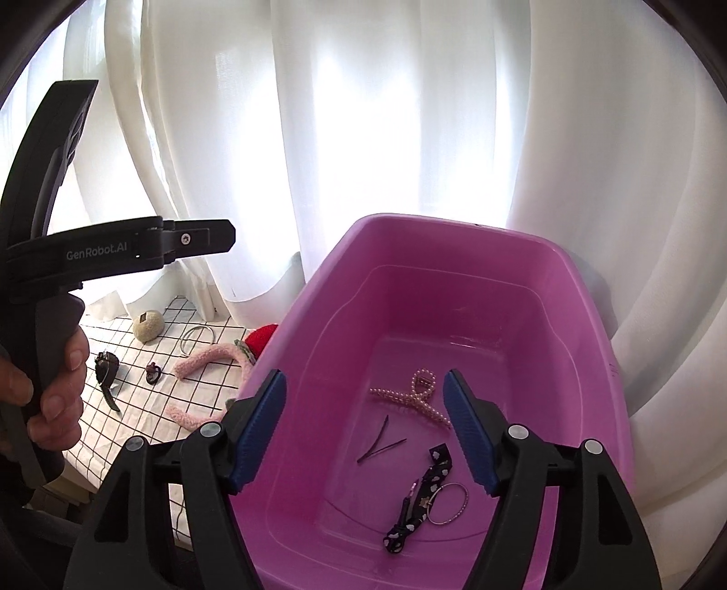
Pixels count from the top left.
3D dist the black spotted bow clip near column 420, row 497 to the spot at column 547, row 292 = 0.27 m
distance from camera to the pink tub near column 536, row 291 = 0.29 m
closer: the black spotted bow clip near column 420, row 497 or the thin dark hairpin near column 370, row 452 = the black spotted bow clip
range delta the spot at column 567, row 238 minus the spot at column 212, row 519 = 0.21 m
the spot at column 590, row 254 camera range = 0.23 m
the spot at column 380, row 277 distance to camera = 0.35 m
